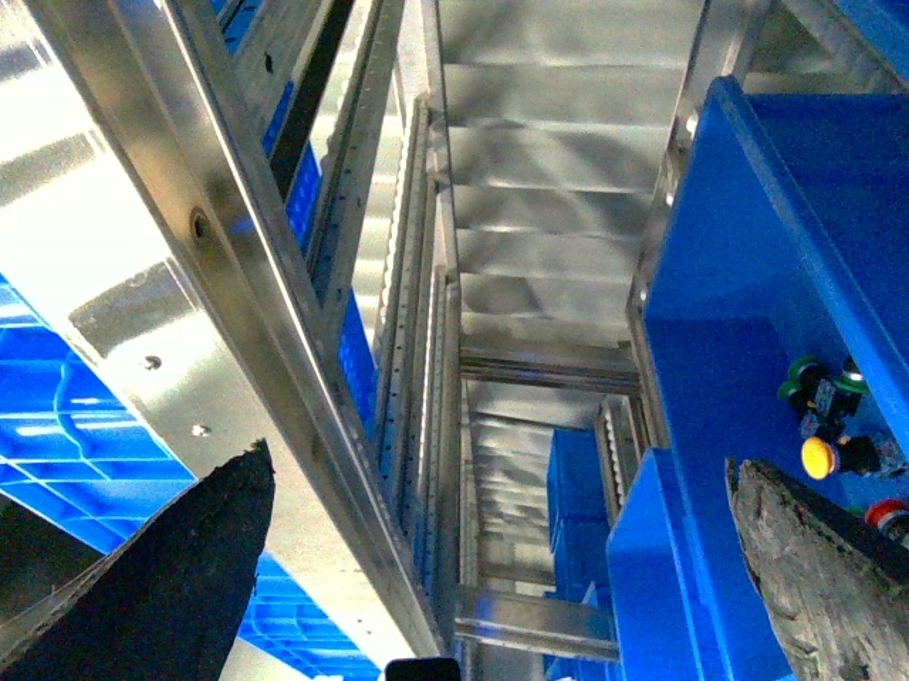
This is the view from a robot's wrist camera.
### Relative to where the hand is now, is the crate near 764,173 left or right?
Right

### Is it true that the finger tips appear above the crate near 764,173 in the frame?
No

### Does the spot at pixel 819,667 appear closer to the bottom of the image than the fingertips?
Yes

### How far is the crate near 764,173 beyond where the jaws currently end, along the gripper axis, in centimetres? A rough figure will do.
Around 36 centimetres

